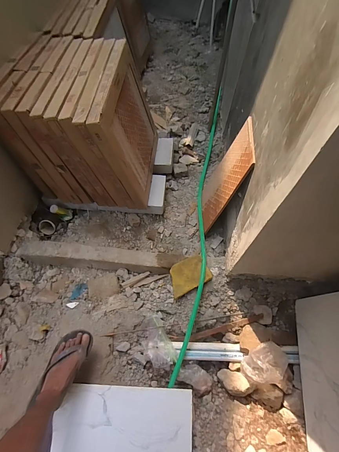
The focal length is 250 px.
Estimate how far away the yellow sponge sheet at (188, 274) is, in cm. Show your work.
Endpoints: (173, 294), (211, 272)
Real size ≈ 18.5 cm
Apparent size = √((211 - 173)² + (294 - 272)²) = 44 px
Distance from the camera = focal length · real size / apparent size = 250 · 18.5 / 44 = 105.1 cm
